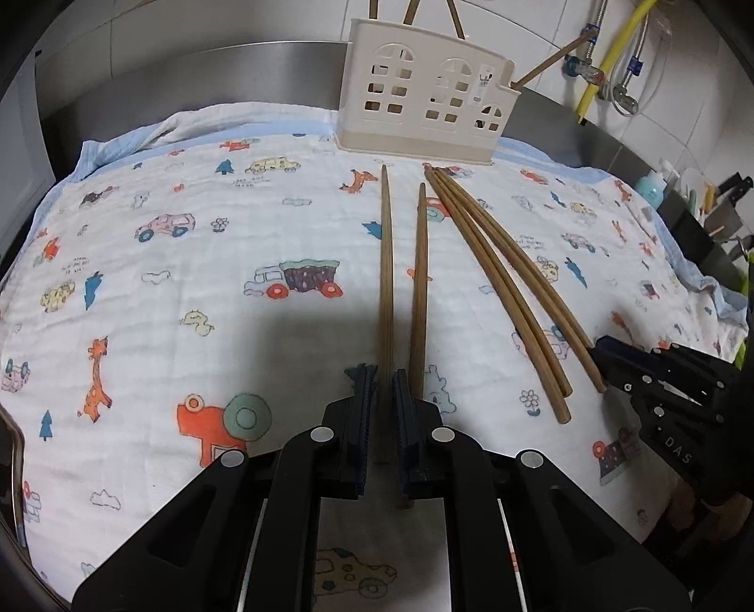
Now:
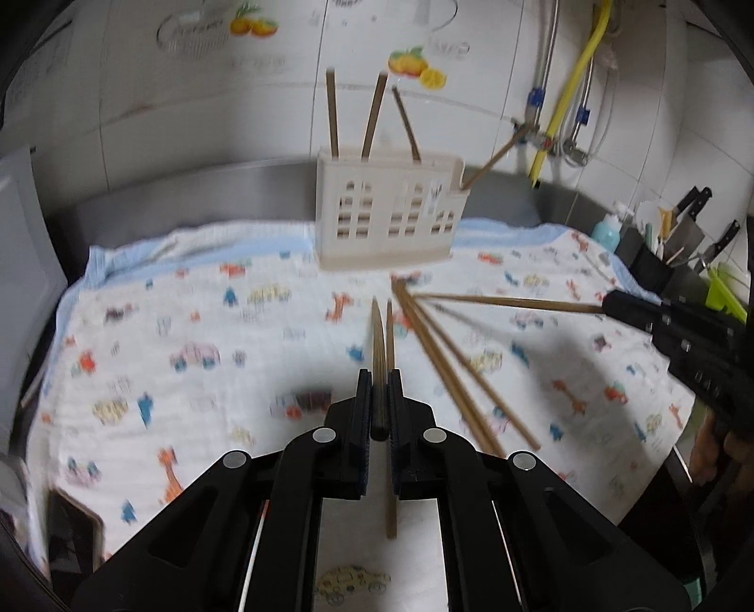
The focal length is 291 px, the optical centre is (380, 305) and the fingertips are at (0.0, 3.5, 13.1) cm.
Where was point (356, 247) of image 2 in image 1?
[387, 126]
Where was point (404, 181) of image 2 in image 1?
[450, 57]
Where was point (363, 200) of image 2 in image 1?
[400, 70]
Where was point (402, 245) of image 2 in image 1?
[440, 134]
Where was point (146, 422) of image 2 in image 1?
[88, 304]
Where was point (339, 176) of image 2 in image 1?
[375, 38]
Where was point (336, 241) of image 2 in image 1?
[363, 114]
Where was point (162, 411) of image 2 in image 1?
[110, 290]
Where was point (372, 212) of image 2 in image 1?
[410, 86]
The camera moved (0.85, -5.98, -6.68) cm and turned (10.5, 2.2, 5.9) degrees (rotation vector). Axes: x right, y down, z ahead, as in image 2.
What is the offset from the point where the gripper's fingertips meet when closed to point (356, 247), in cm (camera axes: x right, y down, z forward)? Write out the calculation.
Match in image 1: (387, 126)
Lens distortion: too large to triangulate
Depth ≈ 34.1 cm
Right of the camera = (x - centre x) × depth / focal length = (356 - 380) × 34.1 / 291 = -2.8 cm
Down from the camera = (y - centre y) × depth / focal length = (247 - 305) × 34.1 / 291 = -6.8 cm
Offset = (right, down, depth) - fingertips = (-2.8, -6.8, 34.1) - (0.0, 3.5, 13.1) = (-2.8, -10.3, 21.0) cm
Is that point where the fingertips would close? no
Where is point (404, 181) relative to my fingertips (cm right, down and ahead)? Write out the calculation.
Match in image 1: (450, 57)
Lens distortion: too large to triangulate
Depth ≈ 29.7 cm
Right of the camera ≈ 2.6 cm
Down from the camera ≈ -13.5 cm
Offset = (right, down, depth) - fingertips = (2.6, -13.5, 29.7) - (0.0, 3.5, 13.1) = (2.6, -17.0, 16.6) cm
Is that point where the fingertips would close? no
